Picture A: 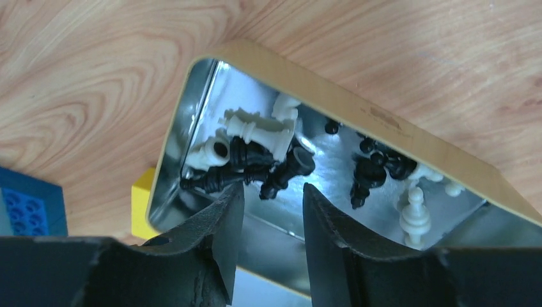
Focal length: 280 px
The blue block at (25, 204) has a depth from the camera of 0.217 m.
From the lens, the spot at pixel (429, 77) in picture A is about 0.148 m away.
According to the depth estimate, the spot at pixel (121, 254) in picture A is 0.035 m from the camera.
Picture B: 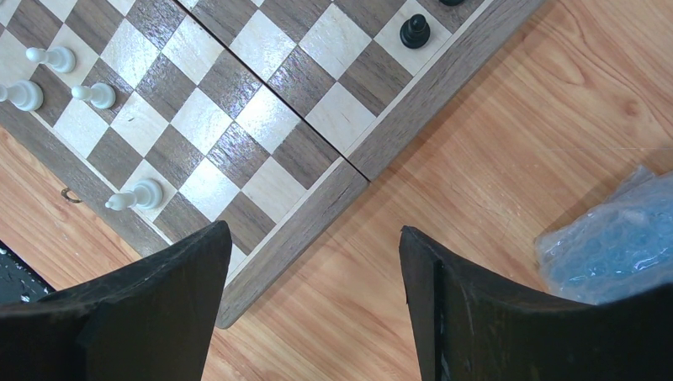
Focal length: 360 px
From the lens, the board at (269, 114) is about 0.212 m away.
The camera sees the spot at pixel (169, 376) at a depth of 0.093 m.
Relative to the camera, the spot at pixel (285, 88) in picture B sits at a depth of 0.208 m.
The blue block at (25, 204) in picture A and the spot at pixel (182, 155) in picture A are 0.144 m apart.
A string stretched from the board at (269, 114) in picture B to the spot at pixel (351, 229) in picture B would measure 0.092 m.
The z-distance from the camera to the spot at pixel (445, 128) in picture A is 0.160 m.
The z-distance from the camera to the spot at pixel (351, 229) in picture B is 0.244 m.
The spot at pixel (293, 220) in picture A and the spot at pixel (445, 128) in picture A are 0.118 m apart.
